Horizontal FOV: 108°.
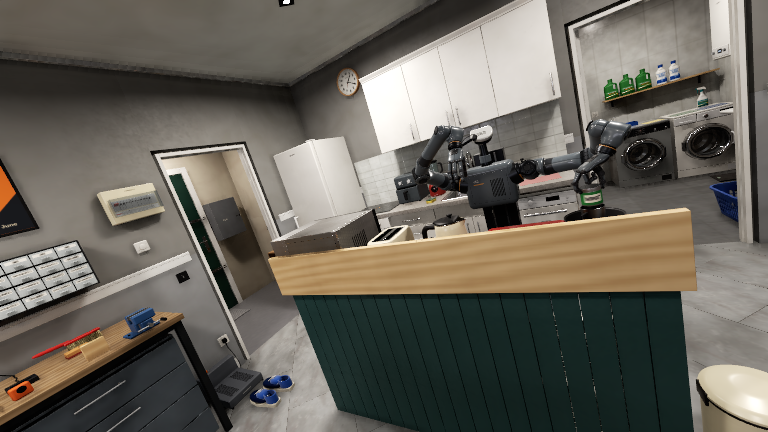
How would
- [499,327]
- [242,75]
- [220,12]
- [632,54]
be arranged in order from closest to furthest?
[499,327]
[220,12]
[242,75]
[632,54]

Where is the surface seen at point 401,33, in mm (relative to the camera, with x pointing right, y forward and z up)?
(179, 2879, 1865)

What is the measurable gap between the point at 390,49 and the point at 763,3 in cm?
267.9

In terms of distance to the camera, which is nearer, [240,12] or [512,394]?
[512,394]

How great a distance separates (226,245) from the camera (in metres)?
4.298

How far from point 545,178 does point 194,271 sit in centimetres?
307.1

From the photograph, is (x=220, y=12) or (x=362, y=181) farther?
(x=362, y=181)

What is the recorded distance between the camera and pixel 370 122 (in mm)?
3343

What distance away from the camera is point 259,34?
236.0cm

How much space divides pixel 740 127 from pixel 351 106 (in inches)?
131.72

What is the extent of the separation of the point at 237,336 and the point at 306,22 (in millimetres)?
2892

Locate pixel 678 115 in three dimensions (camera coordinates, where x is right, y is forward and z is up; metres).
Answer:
(3.944, 3.773, 1.346)

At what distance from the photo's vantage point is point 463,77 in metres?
2.435

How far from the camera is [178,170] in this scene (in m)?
3.856

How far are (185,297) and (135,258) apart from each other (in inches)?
18.85

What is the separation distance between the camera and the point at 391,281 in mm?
1230

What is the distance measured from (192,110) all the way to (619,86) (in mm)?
5613

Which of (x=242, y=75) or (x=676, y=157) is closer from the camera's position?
(x=242, y=75)

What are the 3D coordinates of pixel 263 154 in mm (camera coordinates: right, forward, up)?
(-1375, 3215, 702)

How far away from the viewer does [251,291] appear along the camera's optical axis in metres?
4.523

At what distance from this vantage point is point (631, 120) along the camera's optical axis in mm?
4378

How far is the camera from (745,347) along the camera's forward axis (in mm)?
1450

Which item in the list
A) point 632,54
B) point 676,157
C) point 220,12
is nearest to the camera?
point 220,12
